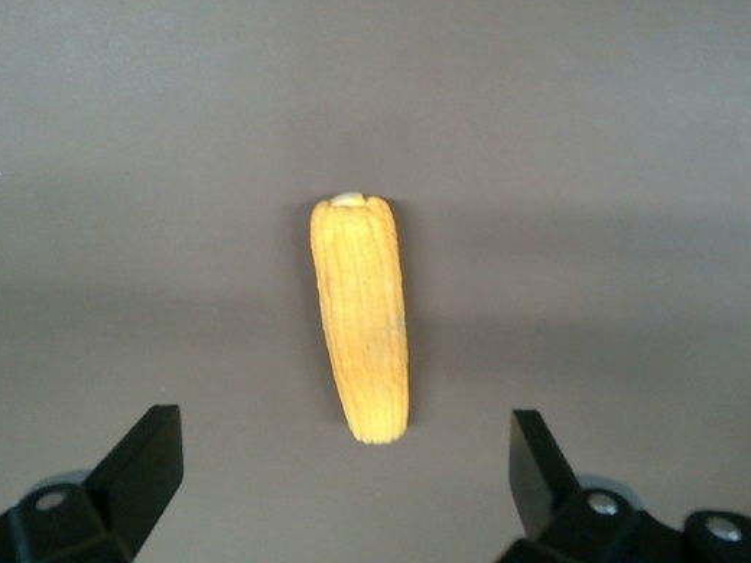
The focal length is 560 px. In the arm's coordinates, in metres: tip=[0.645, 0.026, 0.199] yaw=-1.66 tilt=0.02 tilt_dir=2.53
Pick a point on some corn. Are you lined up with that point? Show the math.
Corn: pixel (360, 316)
Where the gripper would land: (369, 287)
Gap right in the picture ≈ -0.005 m
Gap up in the picture ≈ -0.018 m
Picture right, in the arm's axes = (cos(yaw), sin(yaw)) = (cos(-1.66), sin(-1.66)) = (-0.089, -0.996)
Picture up, in the arm's axes = (-sin(yaw), cos(yaw)) = (0.996, -0.089)
Move = gap right · picture right + gap up · picture up = -0.005 · (-0.089, -0.996) + (-0.018) · (0.996, -0.089) = (-0.017, 0.007) m
Goal = tip + move = (0.645, 0.026) + (-0.017, 0.007) = (0.628, 0.033) m
Length of the move = √((-0.017)² + 0.007²) = 0.018 m
Lined up (within 0.02 m)? 0.018 < 0.02, so yes
